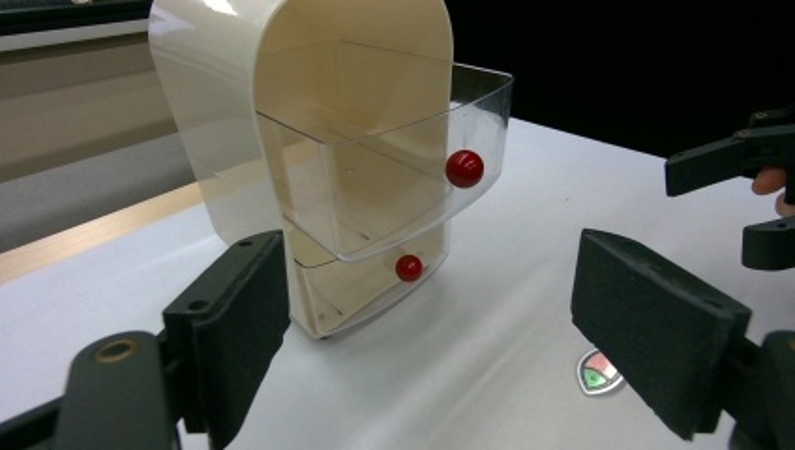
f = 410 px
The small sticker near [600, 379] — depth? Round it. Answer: Around 24 cm
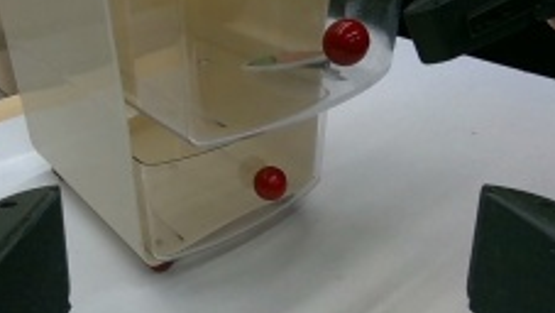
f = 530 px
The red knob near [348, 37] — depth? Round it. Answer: Around 20 cm
